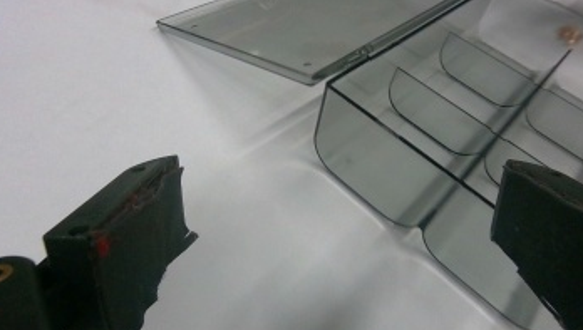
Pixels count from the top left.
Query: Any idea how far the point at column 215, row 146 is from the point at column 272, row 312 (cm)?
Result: Around 7.9 centimetres, point to point.
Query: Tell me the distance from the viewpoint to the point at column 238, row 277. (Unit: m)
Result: 0.134 metres or so.
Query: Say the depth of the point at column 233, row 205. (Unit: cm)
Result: Around 15.2 centimetres.
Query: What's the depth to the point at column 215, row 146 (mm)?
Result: I'd estimate 170 millimetres.
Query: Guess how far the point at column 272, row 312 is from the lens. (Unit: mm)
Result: Somewhere near 128 millimetres.
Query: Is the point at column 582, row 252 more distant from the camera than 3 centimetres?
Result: Yes.
